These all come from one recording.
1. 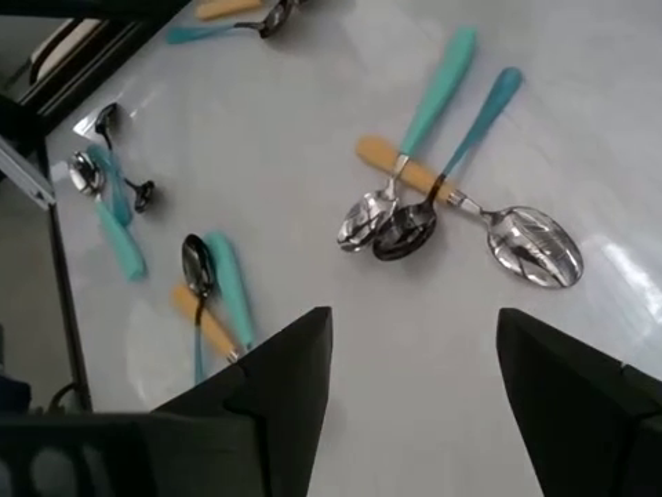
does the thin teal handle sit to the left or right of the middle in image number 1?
left
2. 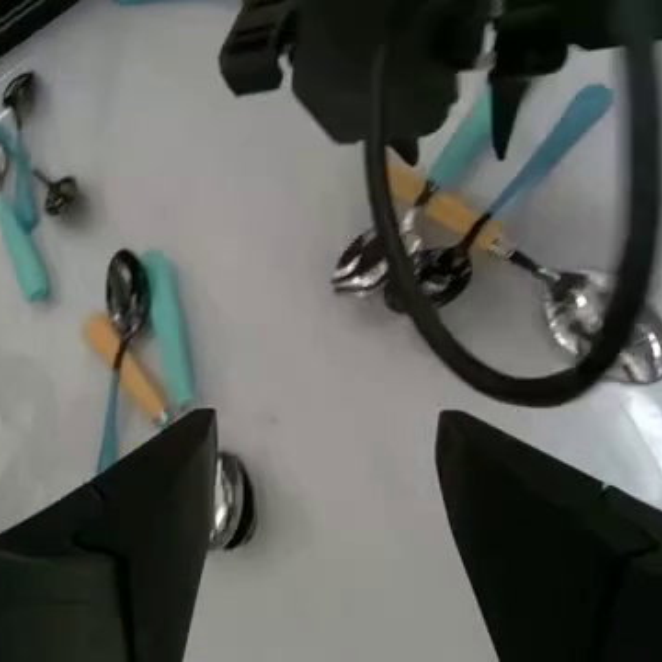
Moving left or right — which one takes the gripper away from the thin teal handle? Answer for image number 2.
left
